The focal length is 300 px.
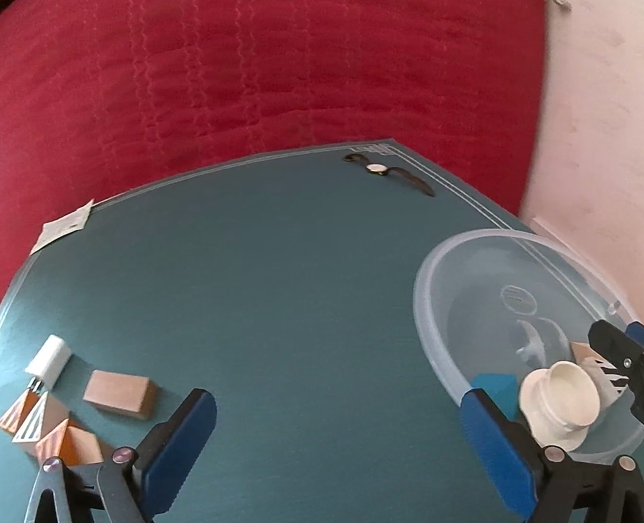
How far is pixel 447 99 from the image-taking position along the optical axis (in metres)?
0.571

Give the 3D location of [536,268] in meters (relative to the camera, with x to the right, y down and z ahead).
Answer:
(0.208, -0.001, 0.240)

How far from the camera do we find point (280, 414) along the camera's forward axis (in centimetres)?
15.9

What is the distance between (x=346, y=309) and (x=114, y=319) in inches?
8.40

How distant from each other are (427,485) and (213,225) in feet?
1.086

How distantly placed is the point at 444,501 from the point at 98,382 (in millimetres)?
238

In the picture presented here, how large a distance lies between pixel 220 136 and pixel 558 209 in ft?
2.949

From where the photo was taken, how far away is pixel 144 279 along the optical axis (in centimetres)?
27.1

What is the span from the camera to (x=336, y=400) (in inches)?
6.49

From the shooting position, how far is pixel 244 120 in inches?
20.19

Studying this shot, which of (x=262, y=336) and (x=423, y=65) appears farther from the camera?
(x=423, y=65)

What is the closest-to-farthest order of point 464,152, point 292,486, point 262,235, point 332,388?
point 292,486
point 332,388
point 262,235
point 464,152

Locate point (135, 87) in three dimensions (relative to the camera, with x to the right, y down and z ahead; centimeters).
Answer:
(-34.6, -33.8, 40.8)

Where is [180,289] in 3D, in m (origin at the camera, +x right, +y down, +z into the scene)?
(-0.130, 0.022, 0.254)

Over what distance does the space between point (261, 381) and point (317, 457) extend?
0.204ft

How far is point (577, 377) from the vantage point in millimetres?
132

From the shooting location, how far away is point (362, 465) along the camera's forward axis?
0.430ft

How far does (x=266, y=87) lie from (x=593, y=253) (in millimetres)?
886

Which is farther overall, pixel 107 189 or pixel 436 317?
pixel 107 189

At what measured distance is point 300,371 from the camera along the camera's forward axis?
0.599 ft

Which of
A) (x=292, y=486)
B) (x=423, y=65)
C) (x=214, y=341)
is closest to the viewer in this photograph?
(x=292, y=486)

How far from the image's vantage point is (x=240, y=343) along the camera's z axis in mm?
203

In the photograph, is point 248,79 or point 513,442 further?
point 248,79
